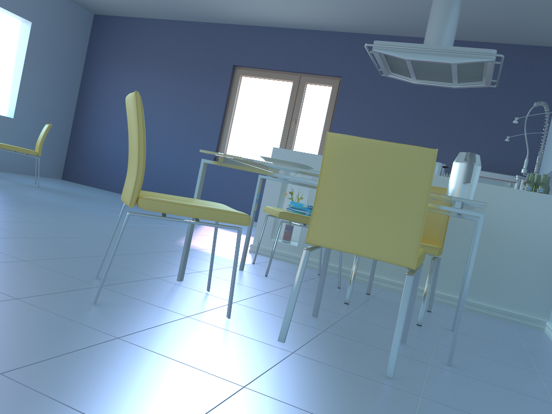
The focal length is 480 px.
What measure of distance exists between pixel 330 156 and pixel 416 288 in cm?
67

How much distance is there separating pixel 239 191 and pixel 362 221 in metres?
4.63

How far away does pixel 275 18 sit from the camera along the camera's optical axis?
5675mm

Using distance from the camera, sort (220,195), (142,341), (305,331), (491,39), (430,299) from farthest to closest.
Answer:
(220,195), (491,39), (430,299), (305,331), (142,341)

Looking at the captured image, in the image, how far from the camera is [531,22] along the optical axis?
14.5ft

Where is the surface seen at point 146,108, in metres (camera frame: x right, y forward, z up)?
(-1.80, 6.65, 1.38)

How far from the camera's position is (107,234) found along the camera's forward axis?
2.98 metres

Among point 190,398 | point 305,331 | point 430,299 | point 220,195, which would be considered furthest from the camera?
point 220,195

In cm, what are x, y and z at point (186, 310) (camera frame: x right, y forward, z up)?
(-32, 169, -37)

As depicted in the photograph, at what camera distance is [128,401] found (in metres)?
0.96

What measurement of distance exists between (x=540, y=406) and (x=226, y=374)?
99 centimetres

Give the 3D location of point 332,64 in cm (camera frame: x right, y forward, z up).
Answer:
(68, 569, 170)

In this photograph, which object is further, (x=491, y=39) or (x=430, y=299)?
(x=491, y=39)

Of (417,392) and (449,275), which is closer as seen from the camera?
(417,392)

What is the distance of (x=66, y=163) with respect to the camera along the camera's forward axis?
23.4ft

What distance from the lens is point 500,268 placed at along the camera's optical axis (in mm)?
2935

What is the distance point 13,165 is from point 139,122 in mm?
5734

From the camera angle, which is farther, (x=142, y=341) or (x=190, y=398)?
(x=142, y=341)

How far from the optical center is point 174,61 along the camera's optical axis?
6.52 metres

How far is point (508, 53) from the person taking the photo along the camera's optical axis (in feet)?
16.4

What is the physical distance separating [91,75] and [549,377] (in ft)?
22.7

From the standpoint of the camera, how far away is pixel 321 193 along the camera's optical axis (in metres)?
1.56

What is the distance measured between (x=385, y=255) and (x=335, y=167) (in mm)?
316
